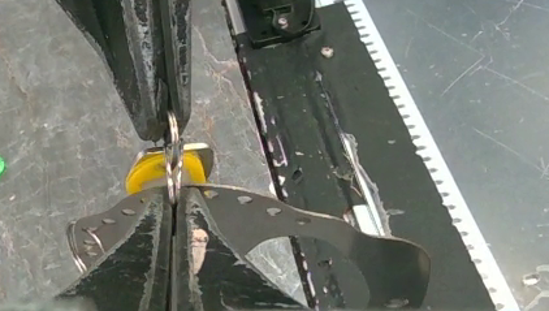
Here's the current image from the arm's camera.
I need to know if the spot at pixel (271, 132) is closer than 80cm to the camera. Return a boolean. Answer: True
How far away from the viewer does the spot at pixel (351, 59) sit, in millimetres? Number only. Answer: 524
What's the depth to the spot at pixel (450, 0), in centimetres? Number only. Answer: 55.8
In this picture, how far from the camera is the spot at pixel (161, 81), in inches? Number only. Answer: 5.3
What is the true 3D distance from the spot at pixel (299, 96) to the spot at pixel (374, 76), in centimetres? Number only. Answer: 6.7
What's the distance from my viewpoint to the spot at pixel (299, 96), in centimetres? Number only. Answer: 50.7
